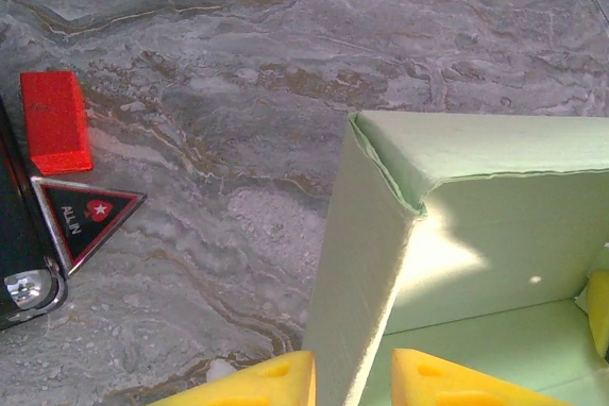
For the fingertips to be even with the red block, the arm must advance 19.1 centimetres.
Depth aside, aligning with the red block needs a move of 18.7 centimetres to the left and 1.4 centimetres up.
